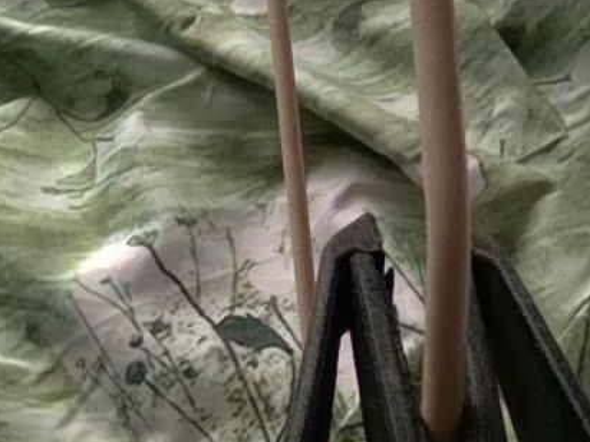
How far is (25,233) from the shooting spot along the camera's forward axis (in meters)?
0.32

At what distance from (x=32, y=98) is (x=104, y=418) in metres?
0.14

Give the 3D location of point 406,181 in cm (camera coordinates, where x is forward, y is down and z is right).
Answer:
(30.6, -1.3, 3.7)

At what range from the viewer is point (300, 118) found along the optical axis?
318 mm

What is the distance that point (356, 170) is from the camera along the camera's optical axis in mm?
312

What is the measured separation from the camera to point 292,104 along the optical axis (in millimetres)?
307

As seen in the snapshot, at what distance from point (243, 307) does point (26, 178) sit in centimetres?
9.7

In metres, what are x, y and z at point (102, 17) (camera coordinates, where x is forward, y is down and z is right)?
(0.360, -0.076, -0.072)

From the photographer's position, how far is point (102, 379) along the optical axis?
0.30m

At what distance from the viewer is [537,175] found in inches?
11.41

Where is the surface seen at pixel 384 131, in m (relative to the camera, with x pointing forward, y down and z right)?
(0.293, -0.028, 0.028)

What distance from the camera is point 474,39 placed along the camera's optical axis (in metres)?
0.32

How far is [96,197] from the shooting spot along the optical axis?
0.33 m

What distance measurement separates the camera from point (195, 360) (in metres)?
0.29
